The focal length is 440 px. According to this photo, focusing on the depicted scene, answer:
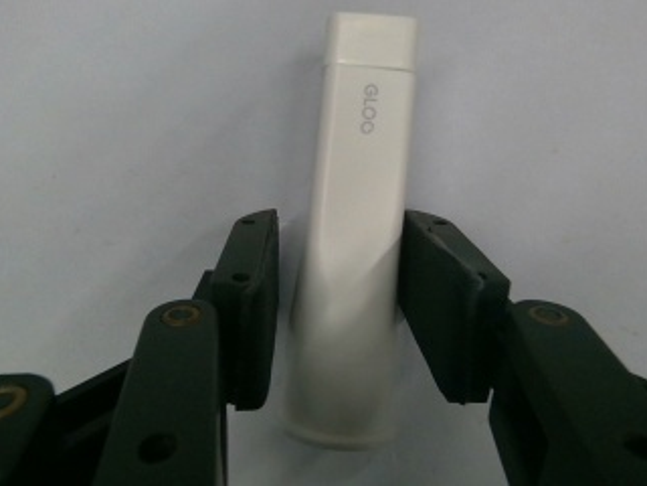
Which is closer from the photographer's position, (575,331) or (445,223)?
(575,331)

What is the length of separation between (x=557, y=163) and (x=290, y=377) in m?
0.082

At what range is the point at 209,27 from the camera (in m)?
0.111

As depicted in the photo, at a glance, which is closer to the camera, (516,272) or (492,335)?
(492,335)

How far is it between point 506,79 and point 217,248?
0.274ft

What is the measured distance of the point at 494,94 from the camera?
11.0cm

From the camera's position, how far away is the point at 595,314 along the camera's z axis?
109 millimetres

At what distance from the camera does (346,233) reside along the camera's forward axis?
0.293ft

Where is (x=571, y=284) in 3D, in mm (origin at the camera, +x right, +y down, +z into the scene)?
(61, 10, 109)

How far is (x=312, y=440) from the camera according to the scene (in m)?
0.083

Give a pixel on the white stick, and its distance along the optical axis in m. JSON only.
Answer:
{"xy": [358, 252], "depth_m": 0.089}

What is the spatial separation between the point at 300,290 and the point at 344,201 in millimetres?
20

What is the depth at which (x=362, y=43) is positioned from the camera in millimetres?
91

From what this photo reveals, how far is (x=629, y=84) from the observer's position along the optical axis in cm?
10.9

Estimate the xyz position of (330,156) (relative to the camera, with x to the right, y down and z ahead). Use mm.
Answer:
(1, -18, 89)

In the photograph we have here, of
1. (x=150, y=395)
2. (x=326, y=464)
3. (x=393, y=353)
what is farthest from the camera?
(x=326, y=464)

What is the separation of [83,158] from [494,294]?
0.335ft

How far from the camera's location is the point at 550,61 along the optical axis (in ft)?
0.359
